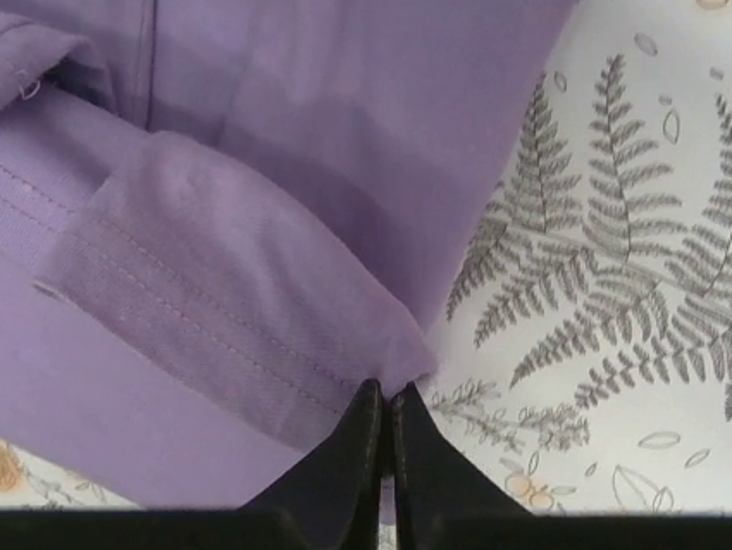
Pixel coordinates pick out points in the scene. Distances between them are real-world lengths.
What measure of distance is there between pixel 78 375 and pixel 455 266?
0.119 meters

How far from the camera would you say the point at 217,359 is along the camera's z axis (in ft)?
0.509

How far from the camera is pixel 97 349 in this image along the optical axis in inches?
7.95

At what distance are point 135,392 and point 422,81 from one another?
122 millimetres

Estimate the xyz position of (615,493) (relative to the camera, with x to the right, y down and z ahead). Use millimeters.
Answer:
(84, 74, 221)

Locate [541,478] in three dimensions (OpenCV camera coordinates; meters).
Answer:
(0.060, 0.069, 0.225)

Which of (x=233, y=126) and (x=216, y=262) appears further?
(x=233, y=126)

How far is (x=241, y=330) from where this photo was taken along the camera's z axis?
15.4 centimetres

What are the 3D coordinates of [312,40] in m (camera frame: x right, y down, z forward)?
(-0.014, -0.061, 0.181)

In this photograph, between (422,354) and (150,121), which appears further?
(150,121)

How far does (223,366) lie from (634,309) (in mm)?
120

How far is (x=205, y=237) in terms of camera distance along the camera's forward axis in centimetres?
15.0

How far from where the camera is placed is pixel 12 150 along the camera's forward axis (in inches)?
6.35

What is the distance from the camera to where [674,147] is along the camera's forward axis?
0.586ft

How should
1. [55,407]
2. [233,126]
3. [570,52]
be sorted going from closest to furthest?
[570,52] → [233,126] → [55,407]

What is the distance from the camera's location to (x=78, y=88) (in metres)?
0.197

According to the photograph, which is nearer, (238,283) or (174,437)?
(238,283)

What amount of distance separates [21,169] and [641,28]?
0.508 feet

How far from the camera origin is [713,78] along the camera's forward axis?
0.560 feet

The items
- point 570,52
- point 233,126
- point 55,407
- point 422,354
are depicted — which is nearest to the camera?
point 422,354

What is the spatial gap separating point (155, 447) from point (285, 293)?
0.303 feet

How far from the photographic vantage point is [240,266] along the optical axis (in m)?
0.150

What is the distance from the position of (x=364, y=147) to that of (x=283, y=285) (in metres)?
0.056
